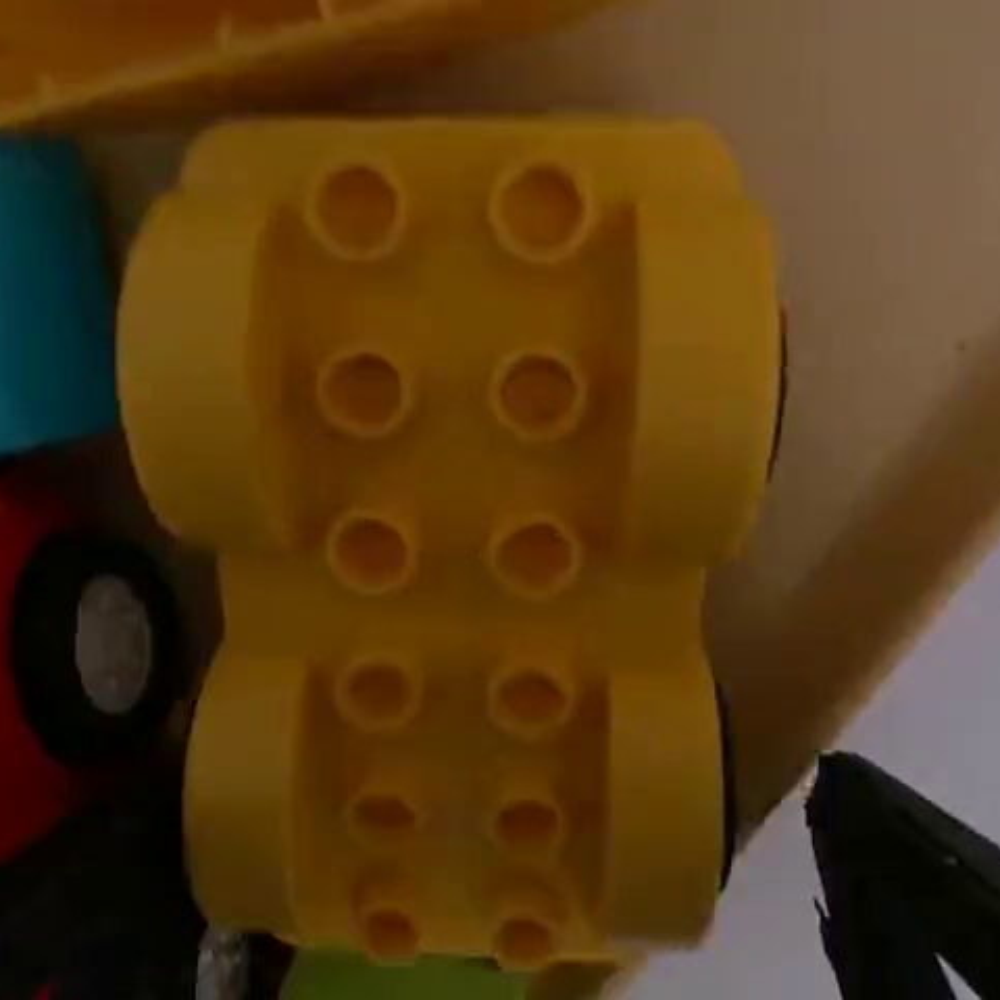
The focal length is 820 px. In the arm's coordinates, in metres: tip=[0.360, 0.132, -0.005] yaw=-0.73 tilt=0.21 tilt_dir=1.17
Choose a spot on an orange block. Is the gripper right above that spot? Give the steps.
Orange block: pixel (232, 44)
Where the gripper would land: (503, 803)
Error right in the image ≈ -0.023 m
Error up in the image ≈ 0.079 m
Image right, in the arm's axes = (cos(yaw), sin(yaw)) = (cos(-0.73), sin(-0.73)) = (0.745, -0.667)
Image up, in the arm's axes = (-sin(yaw), cos(yaw)) = (0.667, 0.745)
Move = error right × image right + error up × image up = -0.023 × (0.745, -0.667) + 0.079 × (0.667, 0.745) = (0.036, 0.074) m
Target = tip + move = (0.360, 0.132) + (0.036, 0.074) = (0.396, 0.206) m
Distance to move = √(0.036² + 0.074²) = 0.082 m
Lined up (within 0.02 m)? 0.082 ≥ 0.02, so no
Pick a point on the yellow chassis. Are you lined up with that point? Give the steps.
Yellow chassis: pixel (459, 607)
Where the gripper would land: (503, 803)
Error right in the image ≈ -0.003 m
Error up in the image ≈ 0.028 m
Image right, in the arm's axes = (cos(yaw), sin(yaw)) = (cos(-0.73), sin(-0.73)) = (0.745, -0.667)
Image up, in the arm's axes = (-sin(yaw), cos(yaw)) = (0.667, 0.745)
Move = error right × image right + error up × image up = -0.003 × (0.745, -0.667) + 0.028 × (0.667, 0.745) = (0.016, 0.023) m
Target = tip + move = (0.360, 0.132) + (0.016, 0.023) = (0.376, 0.155) m
Distance to move = √(0.016² + 0.023²) = 0.028 m
Lined up (within 0.02 m)? 0.028 ≥ 0.02, so no
